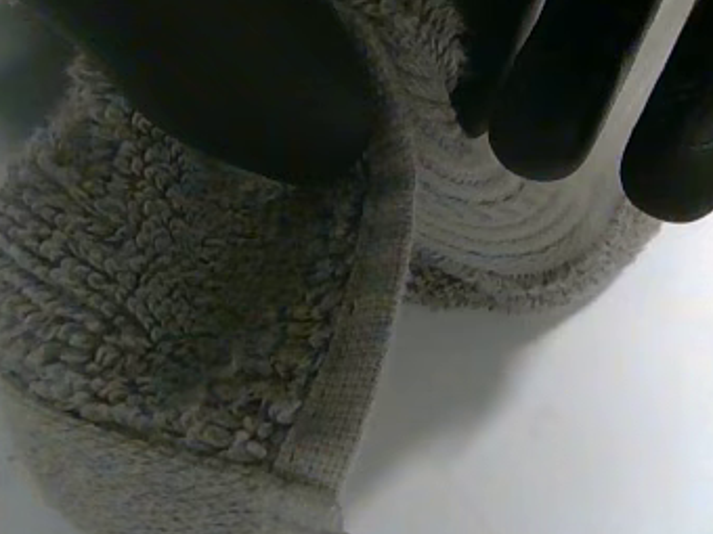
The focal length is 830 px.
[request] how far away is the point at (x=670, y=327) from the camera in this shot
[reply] 11.8in
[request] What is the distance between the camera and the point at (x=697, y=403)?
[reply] 11.4in
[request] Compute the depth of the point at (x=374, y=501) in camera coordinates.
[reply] 9.1in
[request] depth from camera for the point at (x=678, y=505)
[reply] 10.5in
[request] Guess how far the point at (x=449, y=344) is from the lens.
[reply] 10.3in
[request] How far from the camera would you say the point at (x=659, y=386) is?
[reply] 11.3in
